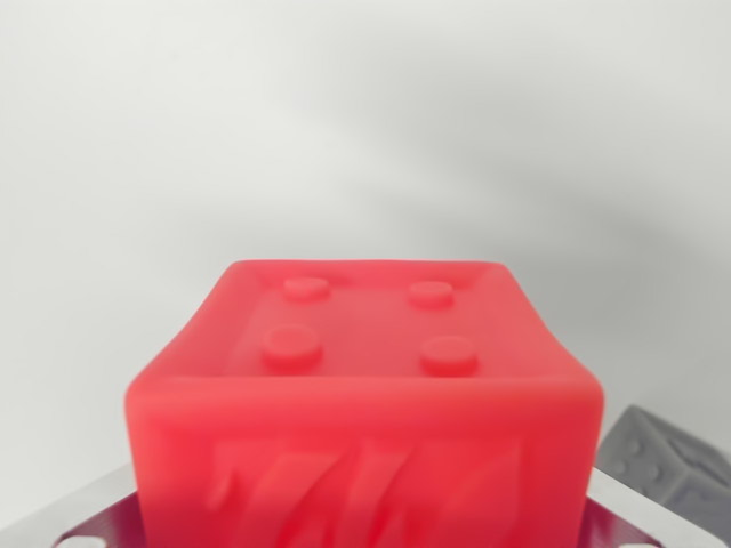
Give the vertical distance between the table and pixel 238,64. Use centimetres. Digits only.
0.0
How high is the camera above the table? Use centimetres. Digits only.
25.7
